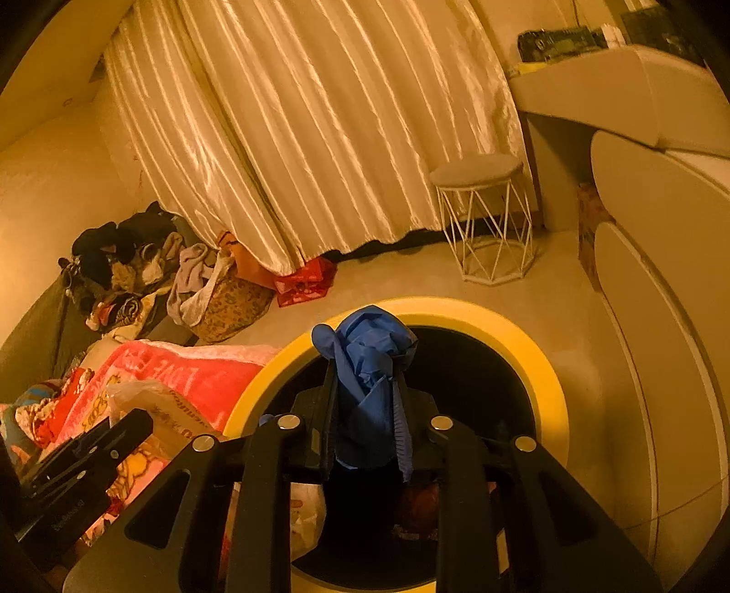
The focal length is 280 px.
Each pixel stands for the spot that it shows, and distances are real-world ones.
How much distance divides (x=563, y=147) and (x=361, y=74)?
2.982 feet

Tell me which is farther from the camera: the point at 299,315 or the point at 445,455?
the point at 299,315

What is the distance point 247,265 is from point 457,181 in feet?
3.734

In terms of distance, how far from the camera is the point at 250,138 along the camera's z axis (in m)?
1.157

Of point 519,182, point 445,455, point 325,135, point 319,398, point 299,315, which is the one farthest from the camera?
point 299,315

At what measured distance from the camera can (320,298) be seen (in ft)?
4.818

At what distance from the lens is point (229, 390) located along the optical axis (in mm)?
302

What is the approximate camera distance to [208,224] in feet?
5.456

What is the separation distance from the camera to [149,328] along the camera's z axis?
4.530 ft

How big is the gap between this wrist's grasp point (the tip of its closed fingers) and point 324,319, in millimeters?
1197

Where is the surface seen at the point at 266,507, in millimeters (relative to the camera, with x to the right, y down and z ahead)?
(-21, 45, 45)

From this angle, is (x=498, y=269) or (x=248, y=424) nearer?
(x=248, y=424)

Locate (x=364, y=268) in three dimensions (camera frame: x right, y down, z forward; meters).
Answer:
(0.003, -0.163, 1.514)

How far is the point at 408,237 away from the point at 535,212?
0.669 m

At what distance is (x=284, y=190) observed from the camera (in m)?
1.331

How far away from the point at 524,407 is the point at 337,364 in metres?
0.143

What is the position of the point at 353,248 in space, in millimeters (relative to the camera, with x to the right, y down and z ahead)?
(-58, -271, 1484)

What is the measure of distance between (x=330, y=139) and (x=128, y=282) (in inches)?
57.98

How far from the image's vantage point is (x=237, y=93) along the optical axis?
1.010 m

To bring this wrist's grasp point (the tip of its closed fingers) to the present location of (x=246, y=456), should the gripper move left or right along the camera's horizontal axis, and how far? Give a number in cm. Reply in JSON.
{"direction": "left", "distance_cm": 3.2}

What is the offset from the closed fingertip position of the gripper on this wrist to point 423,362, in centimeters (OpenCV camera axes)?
(5.7, 2.6, 13.7)

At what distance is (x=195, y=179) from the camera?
1.378 metres

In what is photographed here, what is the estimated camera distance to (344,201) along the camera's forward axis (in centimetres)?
131.4

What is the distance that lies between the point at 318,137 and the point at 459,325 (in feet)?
3.977

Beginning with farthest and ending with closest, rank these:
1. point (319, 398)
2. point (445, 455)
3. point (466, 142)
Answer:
point (466, 142) → point (319, 398) → point (445, 455)

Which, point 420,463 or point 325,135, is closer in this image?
point 420,463

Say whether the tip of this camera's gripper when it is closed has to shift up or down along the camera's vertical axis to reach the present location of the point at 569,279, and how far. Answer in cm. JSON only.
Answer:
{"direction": "up", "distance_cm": 11.0}
